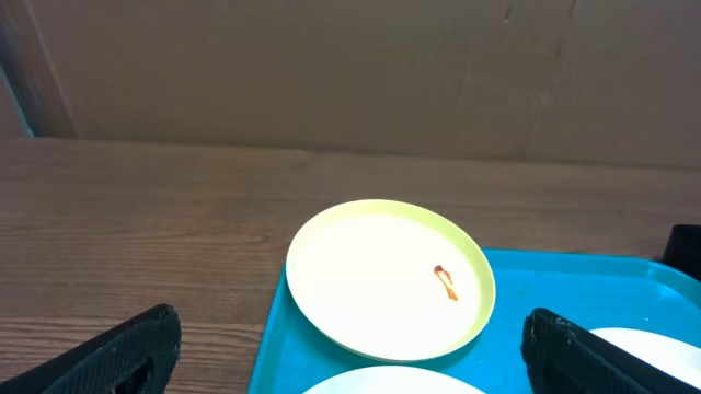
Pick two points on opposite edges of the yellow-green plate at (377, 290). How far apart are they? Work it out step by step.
Actual size ≈ 18.3 cm
Opposite edges: (287, 280), (494, 280)
Apparent size = 494 − 287 = 207 px
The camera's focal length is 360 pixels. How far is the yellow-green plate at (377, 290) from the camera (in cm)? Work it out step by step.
Distance = focal length × actual size ÷ apparent size = 360 × 18.3 ÷ 207 = 31.8 cm
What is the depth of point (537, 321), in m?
0.090
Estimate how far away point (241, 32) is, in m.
0.511
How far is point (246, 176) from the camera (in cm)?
50.7
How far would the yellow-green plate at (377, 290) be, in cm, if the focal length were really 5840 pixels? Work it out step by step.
Distance = focal length × actual size ÷ apparent size = 5840 × 18.3 ÷ 207 = 516.3 cm
